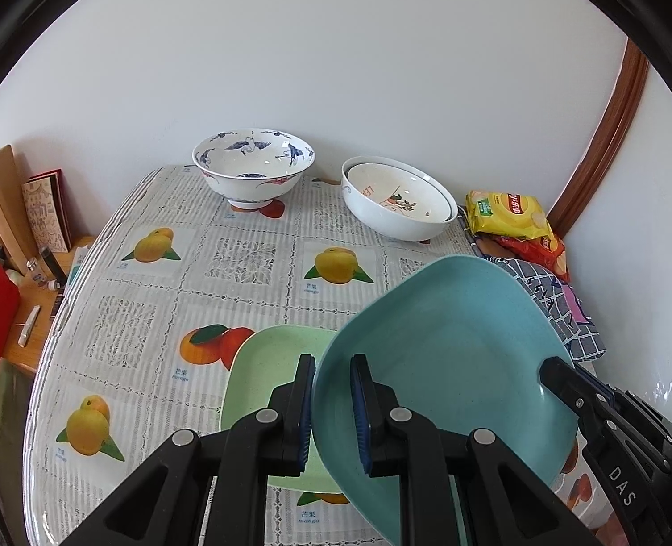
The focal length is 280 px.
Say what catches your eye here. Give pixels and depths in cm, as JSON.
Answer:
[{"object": "teal square plate", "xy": [448, 363], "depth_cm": 13.7}, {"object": "blue-and-white crane bowl", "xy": [254, 166], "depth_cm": 43.4}, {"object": "fruit-print tablecloth", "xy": [247, 260], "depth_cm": 32.7}, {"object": "pale green square plate", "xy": [265, 367], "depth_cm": 23.5}]

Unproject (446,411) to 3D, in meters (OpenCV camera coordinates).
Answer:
(0.060, 0.073, 0.125)

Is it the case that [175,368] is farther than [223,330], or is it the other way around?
[223,330]

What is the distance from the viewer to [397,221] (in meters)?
0.357

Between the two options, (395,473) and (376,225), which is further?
(376,225)

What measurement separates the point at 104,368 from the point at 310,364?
0.247 meters

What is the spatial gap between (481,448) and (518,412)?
10.3 centimetres

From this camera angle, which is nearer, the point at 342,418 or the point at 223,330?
the point at 342,418

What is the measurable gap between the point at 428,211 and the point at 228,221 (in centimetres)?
33.1

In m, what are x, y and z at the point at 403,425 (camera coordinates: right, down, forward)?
(0.020, 0.045, 0.071)

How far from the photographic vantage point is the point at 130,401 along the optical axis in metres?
0.183

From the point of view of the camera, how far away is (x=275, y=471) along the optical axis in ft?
0.203

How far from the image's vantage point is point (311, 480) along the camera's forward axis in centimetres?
17.3

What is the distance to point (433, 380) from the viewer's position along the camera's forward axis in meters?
0.131

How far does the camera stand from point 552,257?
442mm

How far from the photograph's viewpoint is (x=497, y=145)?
472 millimetres

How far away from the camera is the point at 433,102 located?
41.5 centimetres

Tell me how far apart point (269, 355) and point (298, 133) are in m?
0.392
